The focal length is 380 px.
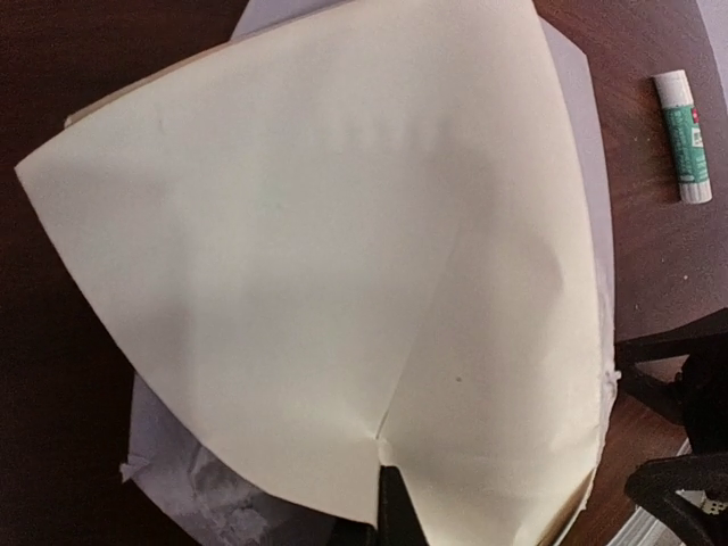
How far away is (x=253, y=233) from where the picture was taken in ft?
0.242

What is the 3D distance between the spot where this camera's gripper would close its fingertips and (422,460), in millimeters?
15

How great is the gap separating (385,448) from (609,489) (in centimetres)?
18.6

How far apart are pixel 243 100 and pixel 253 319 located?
0.148 feet

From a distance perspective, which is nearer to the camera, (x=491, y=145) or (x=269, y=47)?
(x=269, y=47)

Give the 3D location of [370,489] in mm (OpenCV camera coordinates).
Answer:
(-1, 47, 80)

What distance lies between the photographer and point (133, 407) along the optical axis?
66 millimetres

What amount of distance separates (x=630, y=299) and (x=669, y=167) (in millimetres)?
109

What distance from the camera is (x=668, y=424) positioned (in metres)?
0.230

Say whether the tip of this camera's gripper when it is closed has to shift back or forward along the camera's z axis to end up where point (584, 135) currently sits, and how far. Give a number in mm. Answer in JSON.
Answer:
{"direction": "forward", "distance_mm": 41}

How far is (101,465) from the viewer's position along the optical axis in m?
0.063

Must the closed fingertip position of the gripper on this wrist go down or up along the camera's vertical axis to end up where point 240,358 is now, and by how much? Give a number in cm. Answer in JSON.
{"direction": "up", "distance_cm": 3.8}

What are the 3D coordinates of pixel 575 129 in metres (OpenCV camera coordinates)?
(0.081, -0.063, 0.131)

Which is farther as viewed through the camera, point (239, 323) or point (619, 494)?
point (619, 494)

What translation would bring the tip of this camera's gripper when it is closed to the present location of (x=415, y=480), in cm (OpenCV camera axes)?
(1.1, 0.4, 0.7)

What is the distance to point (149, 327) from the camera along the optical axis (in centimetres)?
6.6

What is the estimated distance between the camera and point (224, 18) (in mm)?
68

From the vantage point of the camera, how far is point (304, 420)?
8.3 cm

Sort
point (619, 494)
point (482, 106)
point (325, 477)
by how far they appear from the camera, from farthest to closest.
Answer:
1. point (619, 494)
2. point (482, 106)
3. point (325, 477)

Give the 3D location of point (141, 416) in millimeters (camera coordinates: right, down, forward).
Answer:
(-49, 28, 67)

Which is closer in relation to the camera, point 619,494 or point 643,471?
point 643,471

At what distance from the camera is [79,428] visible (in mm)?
60

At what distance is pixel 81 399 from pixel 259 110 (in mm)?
71

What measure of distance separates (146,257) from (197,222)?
0.48 inches

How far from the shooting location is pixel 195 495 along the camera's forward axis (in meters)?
0.073

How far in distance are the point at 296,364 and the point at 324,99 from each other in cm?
5.9

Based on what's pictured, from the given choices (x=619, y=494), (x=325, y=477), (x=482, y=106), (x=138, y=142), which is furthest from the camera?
(x=619, y=494)
